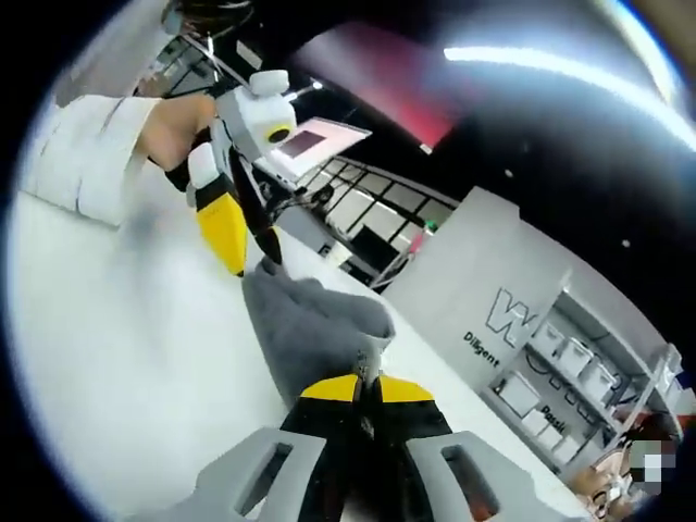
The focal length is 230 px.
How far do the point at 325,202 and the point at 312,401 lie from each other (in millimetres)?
3524

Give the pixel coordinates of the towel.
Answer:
[315, 321]

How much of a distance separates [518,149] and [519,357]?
2.167 metres

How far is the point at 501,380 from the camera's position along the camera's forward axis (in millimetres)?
1766

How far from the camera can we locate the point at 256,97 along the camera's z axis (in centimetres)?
15.3

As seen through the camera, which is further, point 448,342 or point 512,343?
point 448,342

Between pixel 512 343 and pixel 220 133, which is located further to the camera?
pixel 512 343

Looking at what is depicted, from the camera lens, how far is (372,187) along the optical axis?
16.163 feet

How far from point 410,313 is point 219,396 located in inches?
108.02

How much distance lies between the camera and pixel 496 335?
7.131 feet

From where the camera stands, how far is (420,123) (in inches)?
20.20

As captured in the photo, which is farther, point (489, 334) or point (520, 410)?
point (489, 334)

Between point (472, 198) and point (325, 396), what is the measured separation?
3313 millimetres

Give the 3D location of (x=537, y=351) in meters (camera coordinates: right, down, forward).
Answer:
(1.513, 0.697, 1.453)

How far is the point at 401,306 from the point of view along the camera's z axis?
2.806 m

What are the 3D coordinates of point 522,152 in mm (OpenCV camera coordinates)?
(1627, -1192, 1671)

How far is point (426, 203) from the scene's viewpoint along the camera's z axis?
3.989 metres

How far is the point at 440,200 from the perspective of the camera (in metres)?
3.800
